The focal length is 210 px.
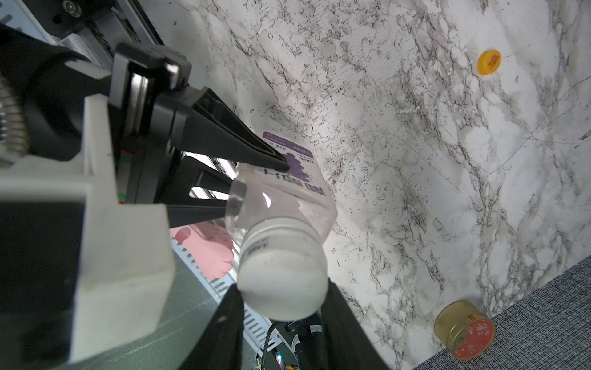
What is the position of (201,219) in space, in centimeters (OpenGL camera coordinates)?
(-6.3, -2.7, -15.0)

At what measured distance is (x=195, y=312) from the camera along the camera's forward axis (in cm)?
32.2

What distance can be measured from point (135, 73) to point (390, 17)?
0.297m

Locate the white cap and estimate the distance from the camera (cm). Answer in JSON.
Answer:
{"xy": [281, 275], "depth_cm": 7.9}

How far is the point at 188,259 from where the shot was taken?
0.296 metres

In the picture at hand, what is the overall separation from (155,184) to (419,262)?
0.431 metres

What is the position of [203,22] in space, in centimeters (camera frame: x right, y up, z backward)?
(-9.3, 16.2, -22.8)

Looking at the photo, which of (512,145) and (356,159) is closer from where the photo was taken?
(356,159)

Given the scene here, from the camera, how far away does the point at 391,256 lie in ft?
1.191

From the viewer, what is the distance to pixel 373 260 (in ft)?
1.173

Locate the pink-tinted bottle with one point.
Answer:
[281, 198]

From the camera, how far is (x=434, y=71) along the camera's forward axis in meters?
0.288

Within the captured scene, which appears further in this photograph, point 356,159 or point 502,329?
point 502,329

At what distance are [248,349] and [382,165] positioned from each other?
1.203 ft

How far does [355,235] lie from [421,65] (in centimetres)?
24.8

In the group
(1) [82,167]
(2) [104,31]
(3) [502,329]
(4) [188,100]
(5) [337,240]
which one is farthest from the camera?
(3) [502,329]

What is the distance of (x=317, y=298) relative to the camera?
0.286 feet

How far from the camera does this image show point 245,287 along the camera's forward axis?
0.262 ft

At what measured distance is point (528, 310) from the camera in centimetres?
48.6
